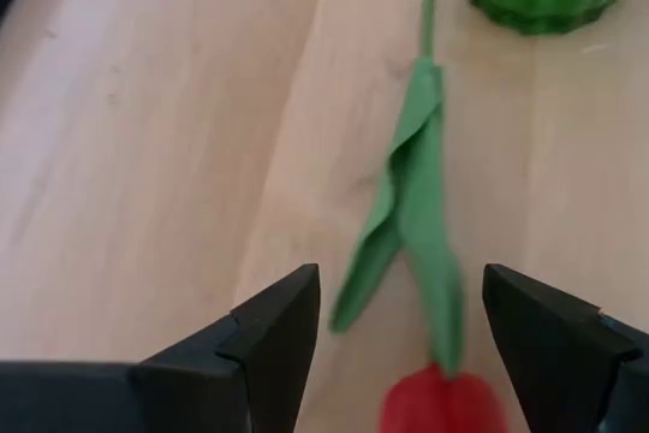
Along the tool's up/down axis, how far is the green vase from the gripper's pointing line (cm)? 7.7 centimetres up
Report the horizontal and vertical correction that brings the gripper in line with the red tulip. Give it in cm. 0.7 centimetres to the right; 2.4 centimetres down
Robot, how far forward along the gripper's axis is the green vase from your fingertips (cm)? 6.4 centimetres
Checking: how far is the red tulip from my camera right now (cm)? 10.2 centimetres
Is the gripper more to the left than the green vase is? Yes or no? Yes
